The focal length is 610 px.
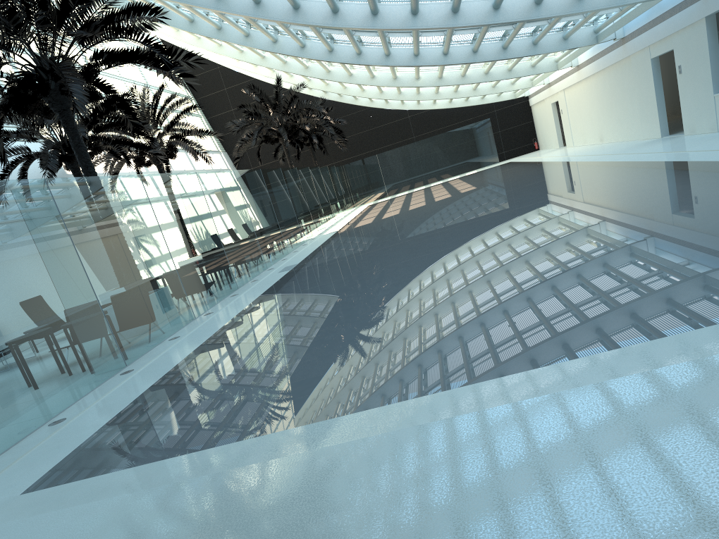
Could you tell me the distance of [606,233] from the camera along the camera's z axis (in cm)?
793

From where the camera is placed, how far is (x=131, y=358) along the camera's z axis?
346 inches

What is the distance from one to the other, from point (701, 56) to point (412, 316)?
537 inches

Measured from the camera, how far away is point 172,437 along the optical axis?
493cm

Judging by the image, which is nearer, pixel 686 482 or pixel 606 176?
pixel 686 482

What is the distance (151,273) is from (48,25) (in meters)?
3.95

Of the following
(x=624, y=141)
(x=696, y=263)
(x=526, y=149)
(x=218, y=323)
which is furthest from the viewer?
(x=526, y=149)

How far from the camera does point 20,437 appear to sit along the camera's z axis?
6.20 metres

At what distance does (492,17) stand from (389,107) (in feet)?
80.6

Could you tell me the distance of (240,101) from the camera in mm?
41443

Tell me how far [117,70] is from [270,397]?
99.7 feet

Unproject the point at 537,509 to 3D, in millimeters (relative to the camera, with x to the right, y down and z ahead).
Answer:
(736, 978, 2403)

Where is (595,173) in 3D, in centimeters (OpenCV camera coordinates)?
(578, -228, 1569)

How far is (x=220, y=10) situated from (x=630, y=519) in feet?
54.3

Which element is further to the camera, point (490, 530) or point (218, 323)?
point (218, 323)

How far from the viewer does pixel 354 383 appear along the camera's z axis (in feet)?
16.2

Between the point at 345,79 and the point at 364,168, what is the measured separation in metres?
12.0

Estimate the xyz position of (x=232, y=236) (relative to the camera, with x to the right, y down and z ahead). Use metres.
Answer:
(-3.00, -0.75, 14.96)

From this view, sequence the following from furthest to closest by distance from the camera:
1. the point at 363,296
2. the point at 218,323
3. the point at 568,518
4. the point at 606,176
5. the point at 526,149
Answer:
the point at 526,149
the point at 606,176
the point at 218,323
the point at 363,296
the point at 568,518

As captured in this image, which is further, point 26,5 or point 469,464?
point 26,5

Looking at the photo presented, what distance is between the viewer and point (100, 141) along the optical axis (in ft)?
61.1

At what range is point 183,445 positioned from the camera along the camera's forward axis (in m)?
4.65

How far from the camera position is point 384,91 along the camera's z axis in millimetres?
34107
